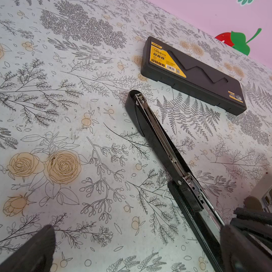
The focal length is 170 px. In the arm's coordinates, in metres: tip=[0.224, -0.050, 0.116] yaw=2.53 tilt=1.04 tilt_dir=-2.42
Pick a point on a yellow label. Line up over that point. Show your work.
Yellow label: at (162, 60)
Where the gripper would land: (99, 239)
Error right in the image ≈ 0.085 m
Error up in the image ≈ 0.281 m
Image right, in the arm's axes = (cos(yaw), sin(yaw)) = (cos(2.53), sin(2.53)) = (-0.819, 0.574)
Image up, in the arm's axes = (-sin(yaw), cos(yaw)) = (-0.574, -0.819)
Move = error right × image right + error up × image up = 0.085 × (-0.819, 0.574) + 0.281 × (-0.574, -0.819) = (-0.231, -0.181) m
Goal = tip + move = (0.224, -0.050) + (-0.231, -0.181) = (-0.007, -0.231) m
Length of the move = √((-0.231)² + (-0.181)²) = 0.293 m
Lined up already (within 0.02 m)? 0.293 ≥ 0.02, so no
